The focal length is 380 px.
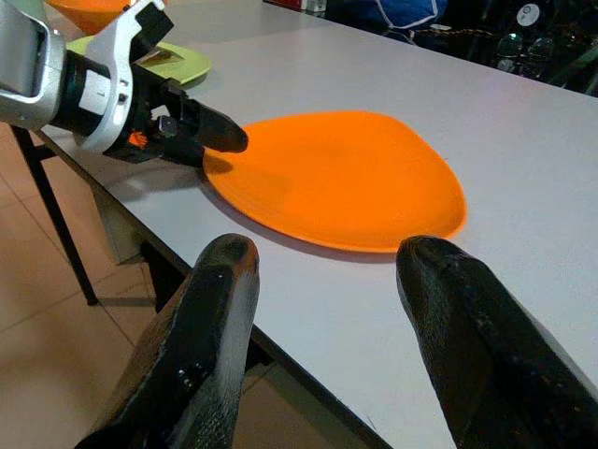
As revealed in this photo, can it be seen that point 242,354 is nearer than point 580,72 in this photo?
Yes

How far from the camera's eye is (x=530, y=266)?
27.4cm

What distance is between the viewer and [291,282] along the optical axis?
0.803 feet

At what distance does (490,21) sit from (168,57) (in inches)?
32.41

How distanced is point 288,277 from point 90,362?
832 millimetres

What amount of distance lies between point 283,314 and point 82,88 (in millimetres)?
182

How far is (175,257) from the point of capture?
0.264 m

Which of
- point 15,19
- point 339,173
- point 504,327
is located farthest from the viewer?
point 339,173

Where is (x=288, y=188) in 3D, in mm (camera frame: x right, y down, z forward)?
(-9, -26, 322)

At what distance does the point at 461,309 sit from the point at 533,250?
10.52 inches

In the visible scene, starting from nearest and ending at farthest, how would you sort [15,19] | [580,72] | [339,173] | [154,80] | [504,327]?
1. [504,327]
2. [15,19]
3. [154,80]
4. [339,173]
5. [580,72]

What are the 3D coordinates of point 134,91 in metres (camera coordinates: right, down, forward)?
(-0.107, -0.083, 0.245)

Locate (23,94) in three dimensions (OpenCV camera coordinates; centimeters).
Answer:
(-15.1, -6.8, 20.7)

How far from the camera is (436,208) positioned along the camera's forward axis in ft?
1.011

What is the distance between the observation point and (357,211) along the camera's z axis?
0.301 m

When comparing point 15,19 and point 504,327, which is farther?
point 15,19

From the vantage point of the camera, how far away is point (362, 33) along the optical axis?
2.649ft

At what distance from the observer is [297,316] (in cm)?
22.5

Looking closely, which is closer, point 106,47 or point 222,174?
point 106,47

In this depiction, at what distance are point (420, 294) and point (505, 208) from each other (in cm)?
28.7

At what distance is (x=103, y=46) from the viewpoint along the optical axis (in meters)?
0.248

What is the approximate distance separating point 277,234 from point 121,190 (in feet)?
0.463

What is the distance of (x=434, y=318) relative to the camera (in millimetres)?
79
